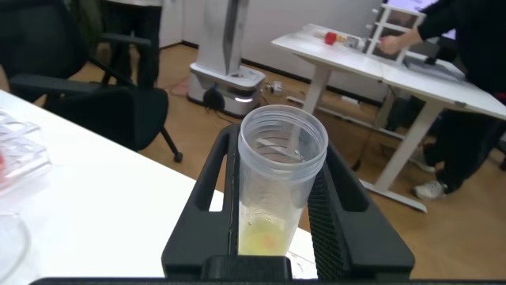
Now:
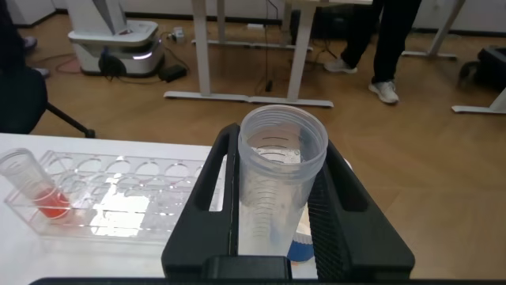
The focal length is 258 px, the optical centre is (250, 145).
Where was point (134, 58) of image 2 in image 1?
[235, 99]
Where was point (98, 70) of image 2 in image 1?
[201, 99]
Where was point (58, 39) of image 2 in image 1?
[176, 65]
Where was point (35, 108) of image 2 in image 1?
[156, 125]
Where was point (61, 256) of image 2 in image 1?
out of view
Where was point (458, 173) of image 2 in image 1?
out of view
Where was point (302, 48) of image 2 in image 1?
[413, 141]
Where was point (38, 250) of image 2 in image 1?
out of view
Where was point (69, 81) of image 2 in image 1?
[174, 102]
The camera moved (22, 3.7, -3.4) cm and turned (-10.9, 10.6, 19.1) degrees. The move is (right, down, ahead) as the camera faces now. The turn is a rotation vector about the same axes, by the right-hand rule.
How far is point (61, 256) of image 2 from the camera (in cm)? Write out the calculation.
In image 1: out of view, so can't triangulate
Estimated depth ≈ 30.6 cm
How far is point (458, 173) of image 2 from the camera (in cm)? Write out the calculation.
In image 1: out of view, so can't triangulate
Estimated depth ≈ 138.6 cm
